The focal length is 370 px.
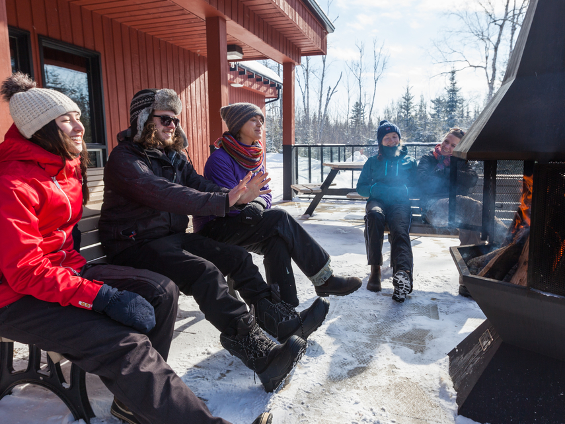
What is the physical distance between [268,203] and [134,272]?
3.62 ft

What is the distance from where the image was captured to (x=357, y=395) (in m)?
1.69

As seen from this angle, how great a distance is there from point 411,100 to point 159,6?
29328mm

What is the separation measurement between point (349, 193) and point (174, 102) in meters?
4.25

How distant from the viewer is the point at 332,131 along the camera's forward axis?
31748 millimetres

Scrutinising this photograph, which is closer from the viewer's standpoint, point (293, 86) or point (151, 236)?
point (151, 236)

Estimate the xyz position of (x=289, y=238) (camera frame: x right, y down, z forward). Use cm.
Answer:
(5, 15, 223)

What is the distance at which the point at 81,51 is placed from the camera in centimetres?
498

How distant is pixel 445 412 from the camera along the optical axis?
61.8 inches

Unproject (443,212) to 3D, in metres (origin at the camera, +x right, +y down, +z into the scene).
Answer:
(1.47, 0.00, 3.32)

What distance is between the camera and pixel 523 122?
4.92ft

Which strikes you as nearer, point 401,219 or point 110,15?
point 401,219

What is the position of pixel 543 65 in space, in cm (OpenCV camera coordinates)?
(117, -66, 158)

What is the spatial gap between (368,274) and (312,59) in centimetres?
2675

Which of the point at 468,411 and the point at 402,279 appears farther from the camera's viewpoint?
the point at 402,279

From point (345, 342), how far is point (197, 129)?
5963 mm

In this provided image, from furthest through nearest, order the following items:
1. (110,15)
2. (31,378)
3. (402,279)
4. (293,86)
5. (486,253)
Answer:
(293,86), (110,15), (402,279), (486,253), (31,378)

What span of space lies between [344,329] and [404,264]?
76 centimetres

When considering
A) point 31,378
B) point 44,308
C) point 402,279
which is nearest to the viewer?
point 44,308

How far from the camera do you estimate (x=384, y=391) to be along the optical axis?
1712 mm

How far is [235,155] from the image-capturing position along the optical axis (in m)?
2.50

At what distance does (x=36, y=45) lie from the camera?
444 cm

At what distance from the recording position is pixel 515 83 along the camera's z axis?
1.64 metres
